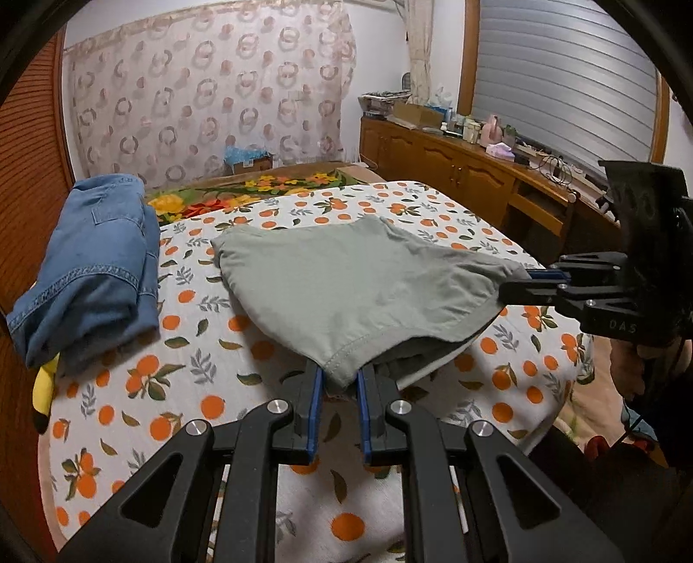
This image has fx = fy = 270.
What distance is the spot at x=275, y=131 from the camera at?
1.775 m
Is a floral blanket visible? Answer yes or no.
Yes
Tell me the distance from the viewpoint to the bed @ x=433, y=208.
0.452 m
